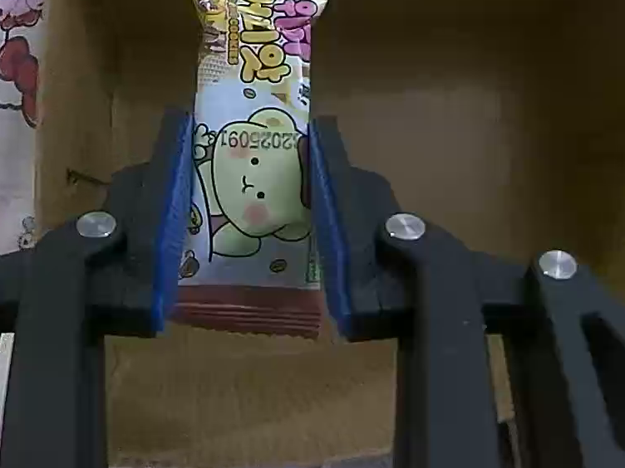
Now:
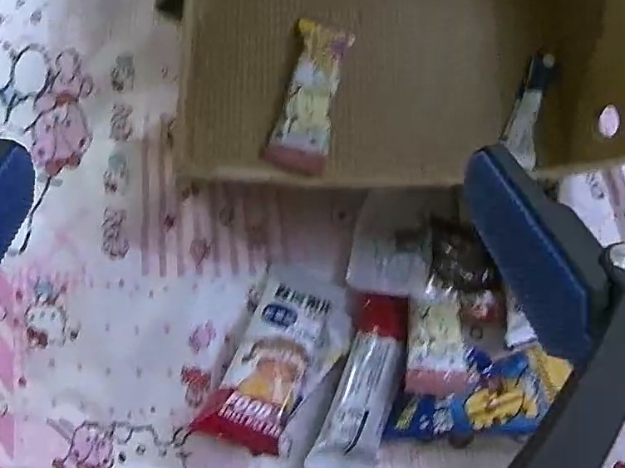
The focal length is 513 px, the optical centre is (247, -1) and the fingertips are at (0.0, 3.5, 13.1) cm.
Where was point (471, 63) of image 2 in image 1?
[471, 192]
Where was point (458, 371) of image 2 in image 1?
out of view
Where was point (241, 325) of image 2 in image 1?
out of view
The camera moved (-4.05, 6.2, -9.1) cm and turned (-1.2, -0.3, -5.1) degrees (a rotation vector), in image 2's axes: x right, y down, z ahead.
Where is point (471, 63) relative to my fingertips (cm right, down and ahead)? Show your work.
Same point in image 1: (471, 192)
Lens distortion: too large to triangulate
Estimated depth ≈ 33.1 cm
Right of the camera ≈ 15.6 cm
Down from the camera ≈ 4.4 cm
Offset = (right, down, depth) − fingertips = (15.6, 4.4, 33.1) − (0.0, 3.5, 13.1) = (15.6, 0.9, 20.0) cm
Between the fingers? no
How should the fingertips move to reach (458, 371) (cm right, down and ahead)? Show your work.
Same point in image 1: out of view, so can't triangulate
Estimated depth ≈ 19.4 cm
Right of the camera ≈ 10.8 cm
Down from the camera ≈ 19.0 cm
Offset = (right, down, depth) − fingertips = (10.8, 19.0, 19.4) − (0.0, 3.5, 13.1) = (10.8, 15.5, 6.3) cm
Between the fingers? no
